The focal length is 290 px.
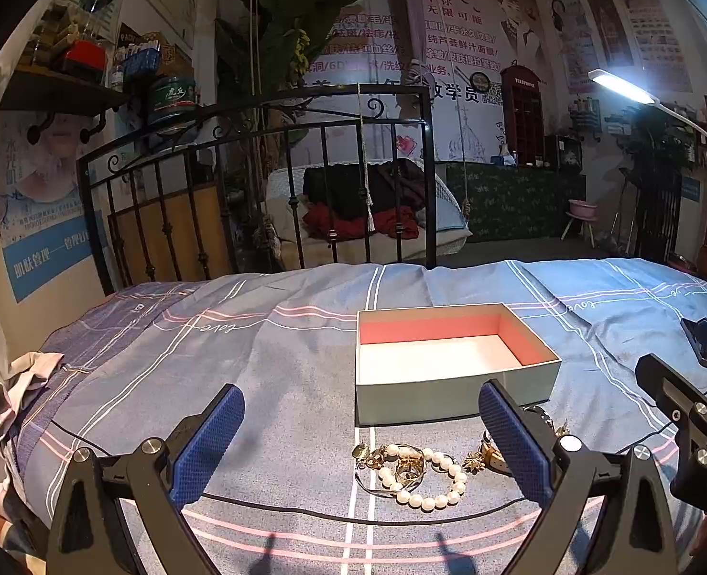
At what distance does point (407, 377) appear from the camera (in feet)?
1.028

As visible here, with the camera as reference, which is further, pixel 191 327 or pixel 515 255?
pixel 515 255

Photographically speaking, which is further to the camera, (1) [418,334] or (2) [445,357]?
(1) [418,334]

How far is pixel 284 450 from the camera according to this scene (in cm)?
22.0

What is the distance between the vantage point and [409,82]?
208.7 centimetres

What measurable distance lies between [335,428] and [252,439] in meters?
0.078

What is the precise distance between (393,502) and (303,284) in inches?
17.73

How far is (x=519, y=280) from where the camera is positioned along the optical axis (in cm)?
52.3

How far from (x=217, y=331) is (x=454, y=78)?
10.346 ft

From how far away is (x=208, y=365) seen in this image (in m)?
0.351

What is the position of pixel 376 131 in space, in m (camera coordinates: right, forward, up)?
(0.203, 2.454, 1.447)

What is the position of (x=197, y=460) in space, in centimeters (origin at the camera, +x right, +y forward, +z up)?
(-4.6, 6.6, -5.0)

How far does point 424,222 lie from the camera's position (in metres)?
1.642

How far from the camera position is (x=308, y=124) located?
80.6cm

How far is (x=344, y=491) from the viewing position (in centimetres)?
17.9

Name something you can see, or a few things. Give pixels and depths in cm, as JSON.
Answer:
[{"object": "open box", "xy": [454, 355], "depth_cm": 34.3}, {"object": "bed", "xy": [291, 351], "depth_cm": 36.8}]

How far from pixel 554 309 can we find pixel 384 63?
110.57 inches

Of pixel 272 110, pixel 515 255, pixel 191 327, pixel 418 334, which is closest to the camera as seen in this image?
pixel 418 334
